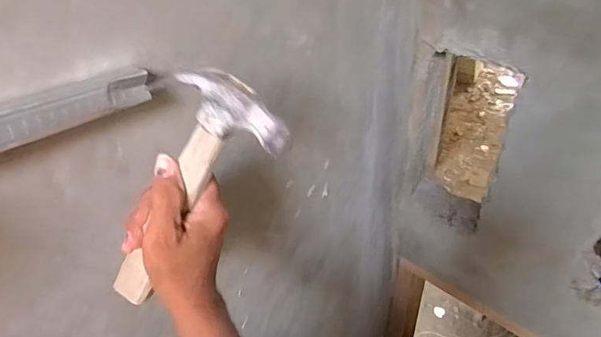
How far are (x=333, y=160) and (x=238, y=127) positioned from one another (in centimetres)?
42.1

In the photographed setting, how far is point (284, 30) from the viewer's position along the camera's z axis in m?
0.542

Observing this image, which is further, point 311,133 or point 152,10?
point 311,133

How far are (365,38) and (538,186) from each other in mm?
408

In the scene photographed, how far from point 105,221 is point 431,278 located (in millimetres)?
966

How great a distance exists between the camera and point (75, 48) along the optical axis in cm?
36.6

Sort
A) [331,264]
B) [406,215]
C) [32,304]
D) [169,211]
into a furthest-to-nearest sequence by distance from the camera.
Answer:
1. [406,215]
2. [331,264]
3. [32,304]
4. [169,211]

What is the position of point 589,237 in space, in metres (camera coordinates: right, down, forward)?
(0.503, 0.120, 0.771)

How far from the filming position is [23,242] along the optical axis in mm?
408

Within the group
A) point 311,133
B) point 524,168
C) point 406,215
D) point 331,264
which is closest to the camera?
point 311,133

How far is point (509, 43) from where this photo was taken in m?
0.667

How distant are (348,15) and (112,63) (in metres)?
0.344

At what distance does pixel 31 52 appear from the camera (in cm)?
34.6

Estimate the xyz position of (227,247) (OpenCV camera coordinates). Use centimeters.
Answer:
(-10.5, 11.4, 63.8)

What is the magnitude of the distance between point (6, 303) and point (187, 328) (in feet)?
0.617

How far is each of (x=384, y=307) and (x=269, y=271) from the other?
2.334 feet

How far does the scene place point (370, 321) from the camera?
132.7 cm

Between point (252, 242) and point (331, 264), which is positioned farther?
point (331, 264)

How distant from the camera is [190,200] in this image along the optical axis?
0.383 m

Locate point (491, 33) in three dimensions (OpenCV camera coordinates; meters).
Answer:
(0.291, -0.205, 0.678)

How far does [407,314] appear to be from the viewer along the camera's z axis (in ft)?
4.657

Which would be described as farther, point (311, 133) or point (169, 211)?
point (311, 133)

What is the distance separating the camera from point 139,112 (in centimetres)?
44.1
